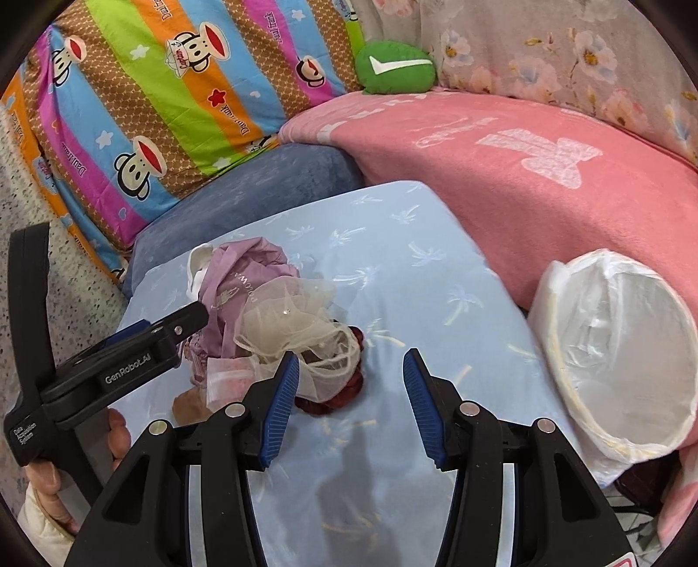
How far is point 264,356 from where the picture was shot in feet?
0.64

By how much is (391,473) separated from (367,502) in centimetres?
3.0

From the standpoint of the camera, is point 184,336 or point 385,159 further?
point 385,159

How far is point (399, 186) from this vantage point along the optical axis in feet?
1.45

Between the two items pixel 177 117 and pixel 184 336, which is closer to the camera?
pixel 184 336

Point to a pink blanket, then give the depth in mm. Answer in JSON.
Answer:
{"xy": [524, 175], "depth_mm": 312}

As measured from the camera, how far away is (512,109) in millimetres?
545

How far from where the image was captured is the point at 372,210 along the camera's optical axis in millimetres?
405

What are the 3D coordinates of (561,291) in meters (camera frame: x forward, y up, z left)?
(0.210, 0.002, -0.211)

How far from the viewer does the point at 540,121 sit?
1.500 ft

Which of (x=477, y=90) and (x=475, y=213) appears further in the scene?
(x=477, y=90)

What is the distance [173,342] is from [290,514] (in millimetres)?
161

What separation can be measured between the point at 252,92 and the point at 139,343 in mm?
1004

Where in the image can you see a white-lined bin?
(620,349)

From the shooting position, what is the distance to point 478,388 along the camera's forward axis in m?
0.19

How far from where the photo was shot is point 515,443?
0.212 feet

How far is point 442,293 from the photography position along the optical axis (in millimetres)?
271

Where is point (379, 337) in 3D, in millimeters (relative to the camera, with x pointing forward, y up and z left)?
(255, -42, -27)
